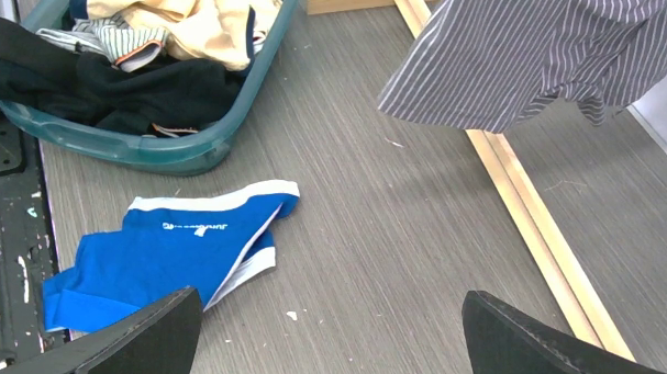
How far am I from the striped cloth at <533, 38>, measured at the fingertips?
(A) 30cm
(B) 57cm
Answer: (A) 30cm
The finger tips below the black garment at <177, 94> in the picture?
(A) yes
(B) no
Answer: (A) yes
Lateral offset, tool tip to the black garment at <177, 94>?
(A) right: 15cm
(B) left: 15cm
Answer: (B) left: 15cm
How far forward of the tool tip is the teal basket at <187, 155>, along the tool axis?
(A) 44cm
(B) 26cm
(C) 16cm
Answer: (B) 26cm
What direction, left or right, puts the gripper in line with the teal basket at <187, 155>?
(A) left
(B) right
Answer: (A) left
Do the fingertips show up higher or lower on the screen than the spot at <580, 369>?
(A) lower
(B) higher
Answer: (B) higher
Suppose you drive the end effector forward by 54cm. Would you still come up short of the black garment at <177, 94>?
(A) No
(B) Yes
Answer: (A) No
